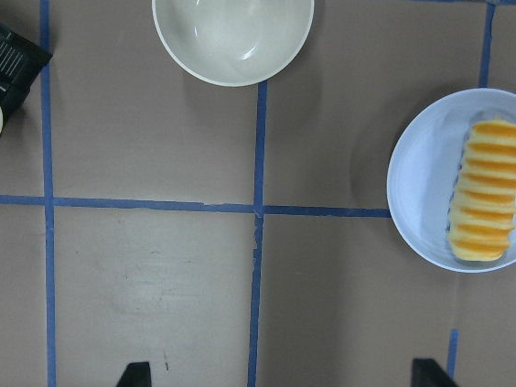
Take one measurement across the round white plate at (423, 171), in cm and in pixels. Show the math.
Actual size ≈ 19.6 cm
Edge pixels: (461, 91), (461, 271)
Size in pixels = 271 - 91 = 180 px
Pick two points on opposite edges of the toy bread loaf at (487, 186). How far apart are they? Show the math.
Actual size ≈ 15.1 cm
Edge pixels: (474, 260), (500, 119)
Size in pixels = sqrt((500 - 474)^2 + (260 - 119)^2) = 143 px
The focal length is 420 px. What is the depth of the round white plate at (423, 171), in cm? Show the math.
Distance = focal length * actual size / size in pixels = 420 * 19.6 / 180 = 45.7 cm
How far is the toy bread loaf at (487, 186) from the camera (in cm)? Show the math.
Distance = focal length * actual size / size in pixels = 420 * 15.1 / 143 = 44.3 cm
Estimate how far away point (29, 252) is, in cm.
49.2
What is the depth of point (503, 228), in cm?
44.6
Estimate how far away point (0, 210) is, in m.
0.486
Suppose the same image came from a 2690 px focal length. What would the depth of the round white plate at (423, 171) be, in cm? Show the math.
Distance = focal length * actual size / size in pixels = 2690 * 19.6 / 180 = 292.9 cm
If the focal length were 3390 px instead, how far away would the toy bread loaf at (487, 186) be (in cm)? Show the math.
Distance = focal length * actual size / size in pixels = 3390 * 15.1 / 143 = 358.0 cm
